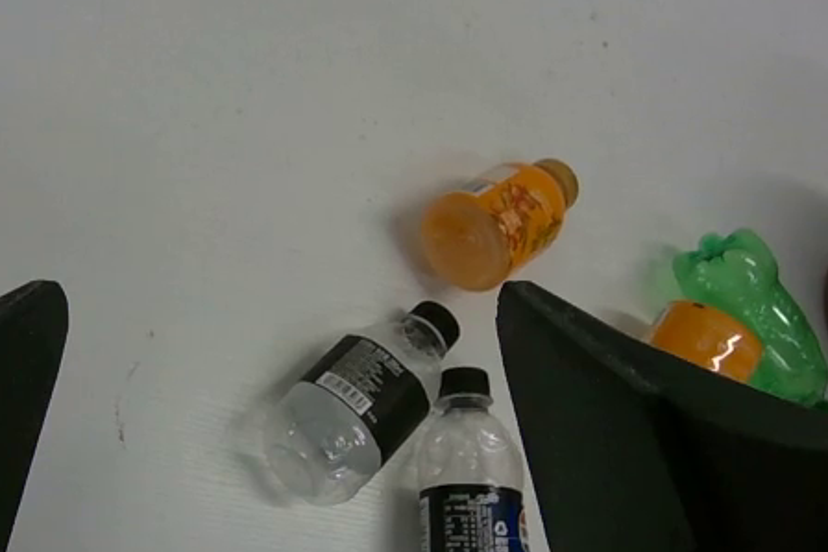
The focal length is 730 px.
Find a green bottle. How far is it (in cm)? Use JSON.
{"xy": [732, 272], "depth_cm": 47.2}
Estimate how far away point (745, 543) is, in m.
0.066
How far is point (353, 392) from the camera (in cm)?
36.2
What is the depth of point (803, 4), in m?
0.690
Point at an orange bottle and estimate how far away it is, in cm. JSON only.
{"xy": [490, 226], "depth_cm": 40.4}
